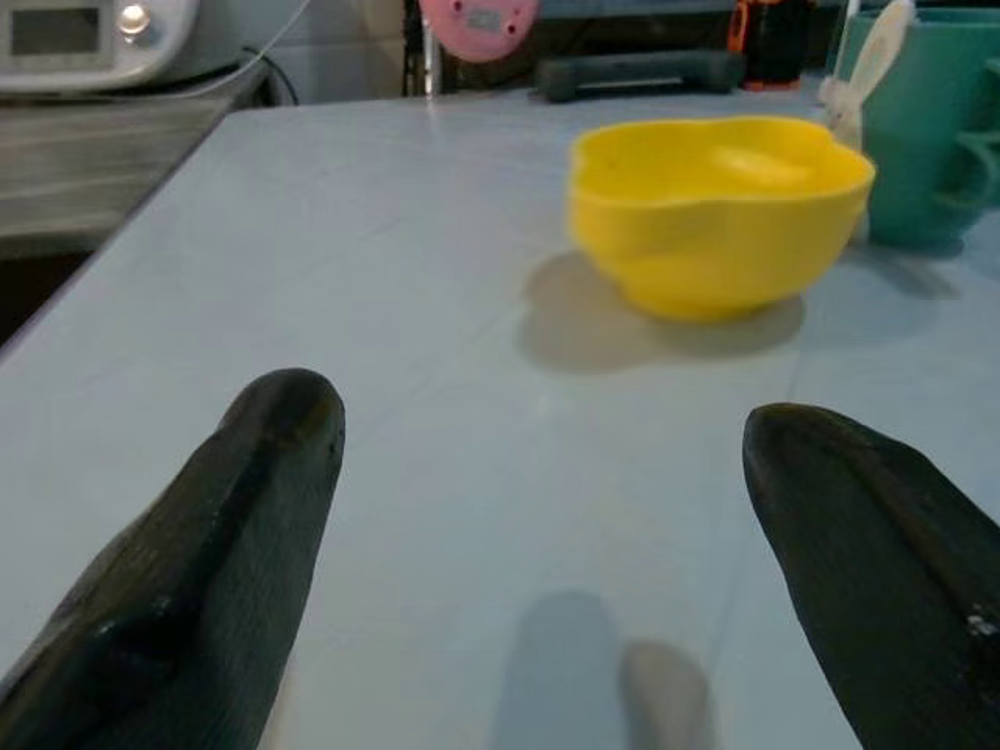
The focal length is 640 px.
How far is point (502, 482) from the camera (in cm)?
16.9
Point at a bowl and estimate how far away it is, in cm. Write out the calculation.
Pixel: (710, 211)
Endpoints: (569, 218), (861, 218)
Size in pixels = 861 − 569 = 292 px
Actual size ≈ 9.6 cm
Distance = focal length × actual size / size in pixels = 640 × 9.6 / 292 = 21.0 cm
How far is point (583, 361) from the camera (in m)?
0.215
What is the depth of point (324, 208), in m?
0.358
